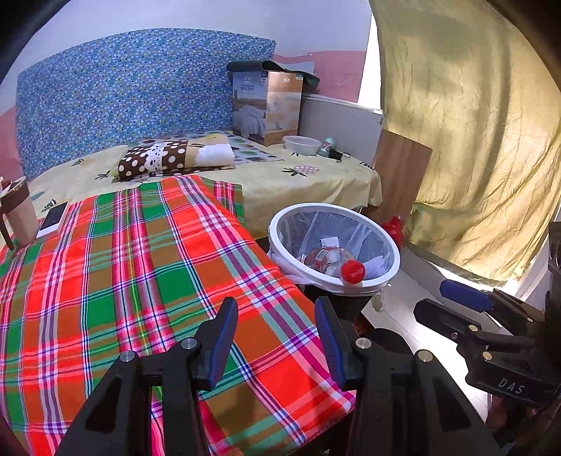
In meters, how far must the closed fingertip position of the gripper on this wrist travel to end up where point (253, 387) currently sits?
0.093

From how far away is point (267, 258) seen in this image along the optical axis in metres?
0.296

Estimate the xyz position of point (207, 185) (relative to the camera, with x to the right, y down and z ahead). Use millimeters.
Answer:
(-203, -171, 573)

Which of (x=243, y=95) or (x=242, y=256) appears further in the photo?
(x=243, y=95)

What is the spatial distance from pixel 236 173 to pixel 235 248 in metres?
0.554

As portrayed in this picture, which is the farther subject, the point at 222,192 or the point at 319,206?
the point at 222,192

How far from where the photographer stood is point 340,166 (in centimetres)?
100.4

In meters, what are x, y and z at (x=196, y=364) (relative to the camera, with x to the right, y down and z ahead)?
(-0.031, 0.044, 0.067)

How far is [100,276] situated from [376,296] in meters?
0.420

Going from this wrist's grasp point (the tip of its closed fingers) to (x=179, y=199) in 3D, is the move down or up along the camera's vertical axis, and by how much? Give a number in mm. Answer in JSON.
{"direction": "up", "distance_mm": 125}

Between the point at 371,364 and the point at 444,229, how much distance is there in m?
1.159

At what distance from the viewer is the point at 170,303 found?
216mm

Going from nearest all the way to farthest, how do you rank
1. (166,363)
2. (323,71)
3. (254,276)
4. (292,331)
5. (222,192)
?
(166,363) < (292,331) < (254,276) < (222,192) < (323,71)

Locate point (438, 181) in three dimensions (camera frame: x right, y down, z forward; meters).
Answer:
(0.802, -0.322, 0.832)

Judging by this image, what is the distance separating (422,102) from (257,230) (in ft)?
3.390

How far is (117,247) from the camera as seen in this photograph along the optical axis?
0.266m

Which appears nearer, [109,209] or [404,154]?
[109,209]

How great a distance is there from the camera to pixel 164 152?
2.197ft

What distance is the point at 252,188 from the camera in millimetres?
683

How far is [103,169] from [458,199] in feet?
5.685

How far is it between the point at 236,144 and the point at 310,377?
4.103 ft

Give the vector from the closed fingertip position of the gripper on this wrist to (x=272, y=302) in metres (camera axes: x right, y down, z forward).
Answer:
(-0.006, 0.029, 0.106)

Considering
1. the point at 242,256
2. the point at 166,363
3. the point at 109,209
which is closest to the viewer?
the point at 166,363

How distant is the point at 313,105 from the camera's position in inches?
47.13

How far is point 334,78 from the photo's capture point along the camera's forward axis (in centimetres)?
104.3

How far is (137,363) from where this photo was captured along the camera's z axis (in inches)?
2.44

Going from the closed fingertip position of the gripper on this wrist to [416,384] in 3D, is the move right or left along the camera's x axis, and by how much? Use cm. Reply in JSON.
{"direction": "right", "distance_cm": 4.9}
